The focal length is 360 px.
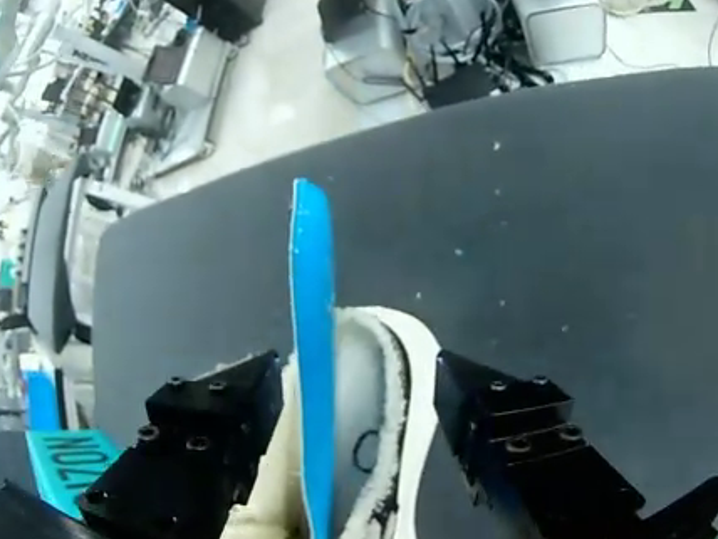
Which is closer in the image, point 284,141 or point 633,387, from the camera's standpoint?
point 633,387

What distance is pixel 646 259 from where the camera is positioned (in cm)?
14.0

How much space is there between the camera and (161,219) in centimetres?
39.3

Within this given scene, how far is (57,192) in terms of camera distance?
101.8 cm

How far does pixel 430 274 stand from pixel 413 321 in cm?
2.9

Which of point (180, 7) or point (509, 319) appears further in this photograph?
point (180, 7)

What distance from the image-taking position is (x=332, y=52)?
85.2cm

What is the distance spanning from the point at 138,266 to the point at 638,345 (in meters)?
0.52

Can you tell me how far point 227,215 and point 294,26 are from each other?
65.74 inches

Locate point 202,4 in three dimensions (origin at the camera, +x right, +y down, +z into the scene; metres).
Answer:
(-0.882, -1.438, 1.411)

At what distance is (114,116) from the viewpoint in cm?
226.2

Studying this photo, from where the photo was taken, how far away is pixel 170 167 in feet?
5.69

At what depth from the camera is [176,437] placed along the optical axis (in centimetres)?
7.0

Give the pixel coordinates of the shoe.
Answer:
(373, 492)

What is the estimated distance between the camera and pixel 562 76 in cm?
73.5

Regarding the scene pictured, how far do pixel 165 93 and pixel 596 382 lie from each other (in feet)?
6.66

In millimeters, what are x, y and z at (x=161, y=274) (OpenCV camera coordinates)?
(-231, 11, 372)

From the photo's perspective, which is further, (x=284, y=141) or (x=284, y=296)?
(x=284, y=141)
